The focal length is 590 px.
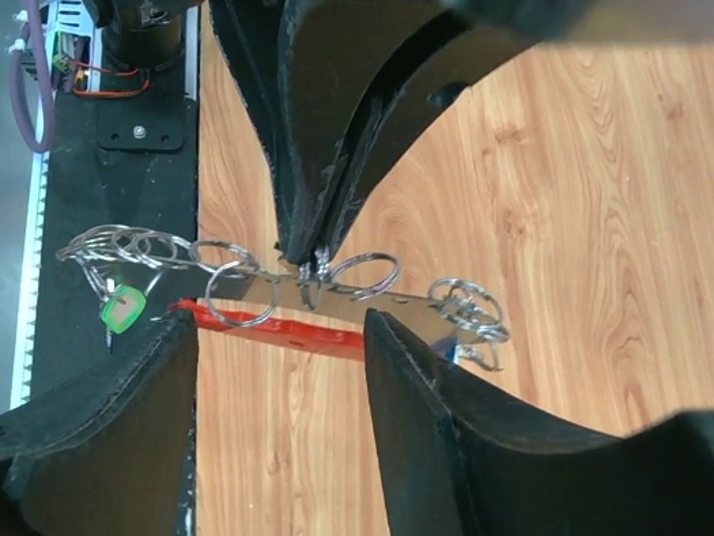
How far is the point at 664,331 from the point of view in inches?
21.32

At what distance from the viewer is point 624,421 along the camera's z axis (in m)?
0.510

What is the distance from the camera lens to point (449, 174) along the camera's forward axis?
0.530 meters

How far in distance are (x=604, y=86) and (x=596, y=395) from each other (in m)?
0.299

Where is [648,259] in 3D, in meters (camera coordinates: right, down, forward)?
(0.258, -0.008, 0.557)

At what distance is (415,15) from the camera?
8.3 centimetres

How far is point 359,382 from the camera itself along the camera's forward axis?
1.516 ft

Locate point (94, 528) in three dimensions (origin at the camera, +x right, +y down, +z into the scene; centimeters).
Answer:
(-3.1, 3.1, 6.7)

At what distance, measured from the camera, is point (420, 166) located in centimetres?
52.5

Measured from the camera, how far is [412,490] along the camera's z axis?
96mm

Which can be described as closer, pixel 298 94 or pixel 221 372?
pixel 298 94

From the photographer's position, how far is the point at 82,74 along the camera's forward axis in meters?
0.464

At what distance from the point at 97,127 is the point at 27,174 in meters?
0.067

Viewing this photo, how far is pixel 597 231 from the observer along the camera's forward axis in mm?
552

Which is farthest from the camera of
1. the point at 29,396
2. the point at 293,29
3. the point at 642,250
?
the point at 642,250

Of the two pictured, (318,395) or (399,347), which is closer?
(399,347)

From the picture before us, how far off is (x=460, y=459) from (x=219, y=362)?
0.390 meters

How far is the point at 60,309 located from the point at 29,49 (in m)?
0.227

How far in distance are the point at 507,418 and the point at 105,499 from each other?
5.4 cm

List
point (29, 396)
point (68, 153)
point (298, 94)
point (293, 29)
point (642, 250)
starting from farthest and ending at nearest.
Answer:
point (642, 250)
point (68, 153)
point (29, 396)
point (298, 94)
point (293, 29)

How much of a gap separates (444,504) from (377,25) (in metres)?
0.066

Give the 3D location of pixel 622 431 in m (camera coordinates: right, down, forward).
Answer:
(0.214, 0.133, 0.507)

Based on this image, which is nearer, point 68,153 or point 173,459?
point 173,459
